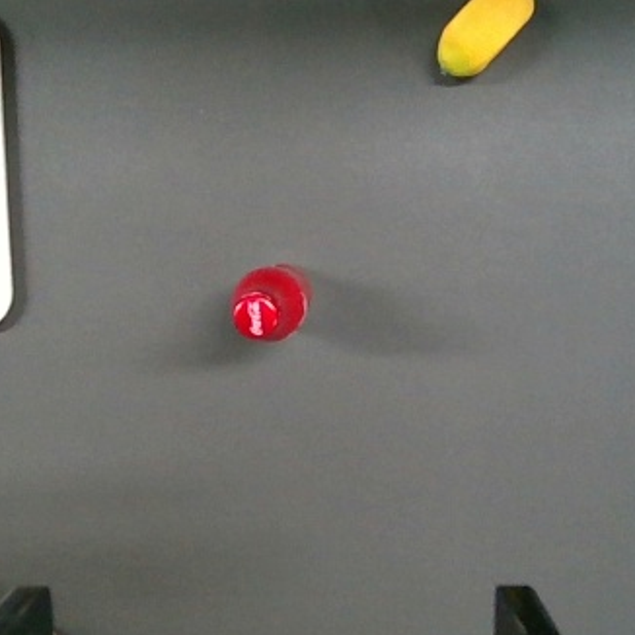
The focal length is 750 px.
> Along the approach vector, what's the offset from the TCP to the upright small red coke bottle at (269, 306) in inches? Tell me briefly.
Roughly 11.9 in ahead of the tips.
> In the wrist-mounted camera's picture, how far above or below the tool's aim does the upright small red coke bottle at (269, 306) appear in inches? Tell me briefly.
Shift 1.4 in up to line up.
